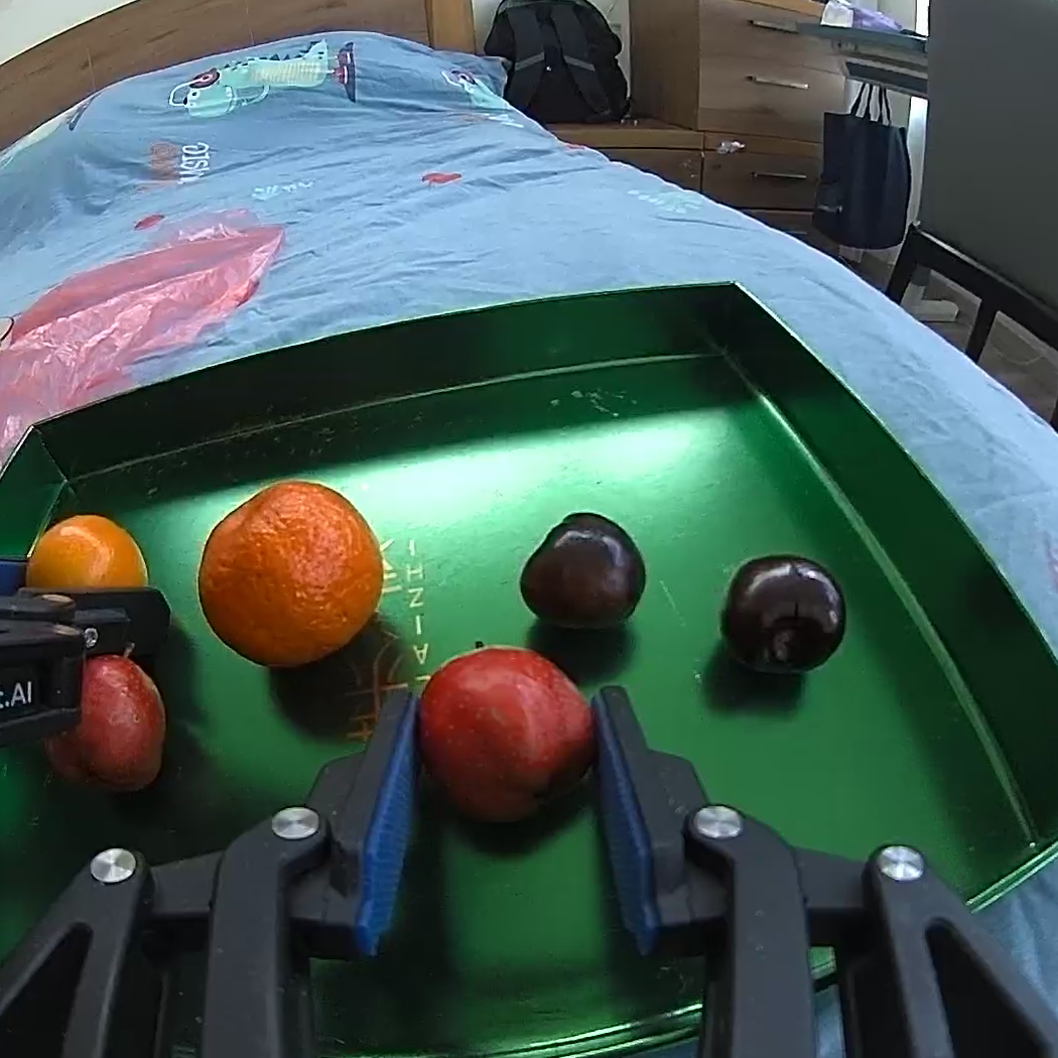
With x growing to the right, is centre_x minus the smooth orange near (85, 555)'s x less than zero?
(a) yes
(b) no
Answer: b
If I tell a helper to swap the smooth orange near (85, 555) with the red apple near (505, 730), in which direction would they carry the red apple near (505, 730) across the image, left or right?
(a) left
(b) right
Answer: a
